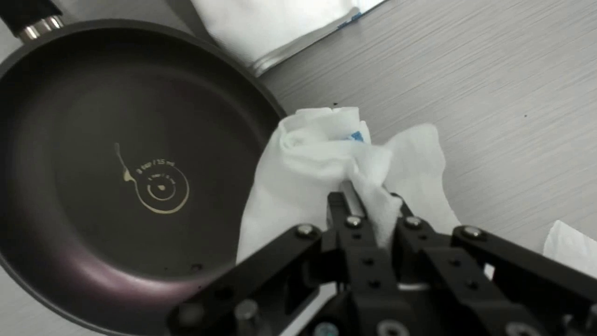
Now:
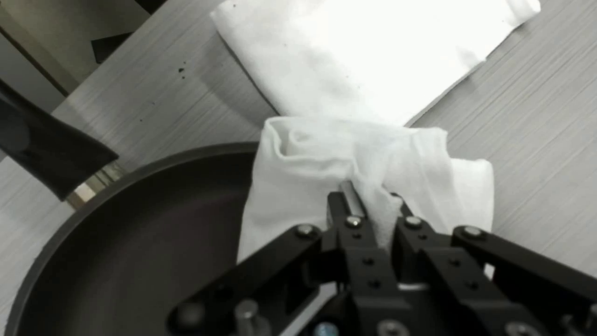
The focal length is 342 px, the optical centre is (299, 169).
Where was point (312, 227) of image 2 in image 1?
on the gripper
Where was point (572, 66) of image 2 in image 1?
[442, 33]
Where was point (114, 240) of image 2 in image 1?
[55, 80]
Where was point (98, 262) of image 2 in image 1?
[42, 94]
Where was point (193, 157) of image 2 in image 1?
[113, 25]
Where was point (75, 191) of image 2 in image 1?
[25, 31]
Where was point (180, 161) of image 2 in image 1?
[103, 26]
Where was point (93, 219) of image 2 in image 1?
[36, 55]
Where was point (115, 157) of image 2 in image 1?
[58, 12]
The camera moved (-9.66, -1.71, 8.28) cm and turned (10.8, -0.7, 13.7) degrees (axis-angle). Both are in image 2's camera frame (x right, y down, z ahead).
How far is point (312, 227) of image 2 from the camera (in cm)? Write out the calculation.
Match in image 1: it moves with the camera, so can't triangulate
Depth: about 12.0 cm
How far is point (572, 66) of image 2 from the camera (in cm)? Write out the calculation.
Match in image 1: (442, 33)
Lens distortion: small
Without the rotation = (442, 33) rotated by (-10.8, 0.7, -13.7) degrees = (411, 74)
Parallax in x = 411 - 572 = -161 px
Pixels from centre = 411 - 299 = 112 px
Depth = (focal length * move right - pixels from centre * move ahead) / parallax = (342 * (-9.66) - 112 * 8.28) / (-161) = (-3303.72 - 927.36) / (-161) = -4231.08 / (-161) = 26.3 cm
